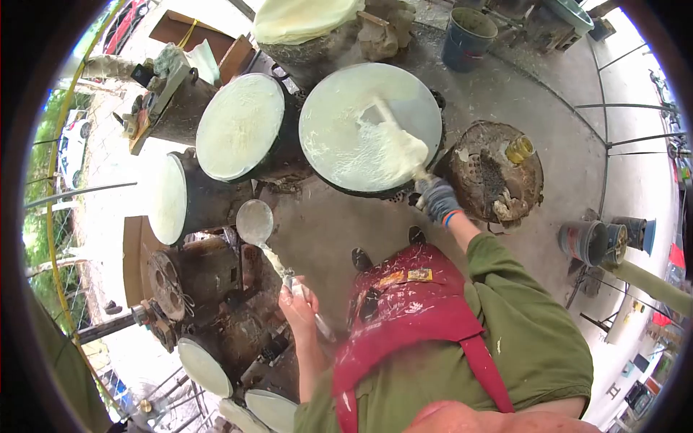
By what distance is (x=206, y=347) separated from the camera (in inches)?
28.87

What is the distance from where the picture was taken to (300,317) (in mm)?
371

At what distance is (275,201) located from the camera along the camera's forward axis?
1.39 metres

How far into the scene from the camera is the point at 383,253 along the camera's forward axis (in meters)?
1.45

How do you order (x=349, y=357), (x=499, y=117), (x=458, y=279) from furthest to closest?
(x=499, y=117)
(x=458, y=279)
(x=349, y=357)

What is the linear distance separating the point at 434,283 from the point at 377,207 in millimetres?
930

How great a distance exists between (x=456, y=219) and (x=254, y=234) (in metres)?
0.44

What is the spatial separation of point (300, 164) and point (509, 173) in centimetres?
81.7

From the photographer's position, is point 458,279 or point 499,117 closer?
point 458,279

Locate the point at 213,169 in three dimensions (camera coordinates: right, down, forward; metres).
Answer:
(-0.488, -0.202, 0.595)

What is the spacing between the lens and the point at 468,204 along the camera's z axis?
676 millimetres

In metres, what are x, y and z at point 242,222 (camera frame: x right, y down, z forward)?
(-0.249, -0.017, 0.415)

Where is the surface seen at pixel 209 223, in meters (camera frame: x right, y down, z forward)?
(-0.714, -0.031, 0.862)

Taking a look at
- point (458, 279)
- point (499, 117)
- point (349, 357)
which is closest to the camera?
point (349, 357)

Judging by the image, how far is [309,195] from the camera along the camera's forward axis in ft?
4.56

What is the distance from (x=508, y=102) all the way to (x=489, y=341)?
1782mm

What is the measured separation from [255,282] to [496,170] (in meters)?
1.63

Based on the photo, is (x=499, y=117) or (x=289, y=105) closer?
(x=289, y=105)

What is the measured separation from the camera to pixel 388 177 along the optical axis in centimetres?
55.6

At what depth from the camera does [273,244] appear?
1.45m

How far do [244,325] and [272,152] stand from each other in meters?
0.98

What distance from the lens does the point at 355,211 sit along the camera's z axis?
139.3cm
